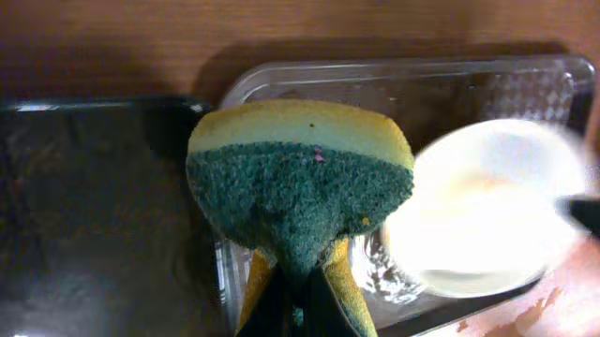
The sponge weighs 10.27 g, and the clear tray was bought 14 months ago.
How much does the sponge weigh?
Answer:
The sponge weighs 10.27 g.
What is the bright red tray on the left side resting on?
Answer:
The tray-like object on the left is black, not red, and it rests on a brown surface.
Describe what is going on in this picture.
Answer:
A green and yellow sponge is in the foreground, above a clear plastic tray on a brown surface. A black, flat tray-like object lies on the left, and a blurry, rounded white object is on the right.
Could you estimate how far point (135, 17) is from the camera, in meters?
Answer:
It's about 0.194m away.
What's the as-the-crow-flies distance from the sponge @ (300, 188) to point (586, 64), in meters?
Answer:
Around 0.413m, point to point.
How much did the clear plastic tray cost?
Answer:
I can't tell the price of the tray from the photo.
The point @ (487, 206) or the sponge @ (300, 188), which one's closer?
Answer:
Looks like the sponge.
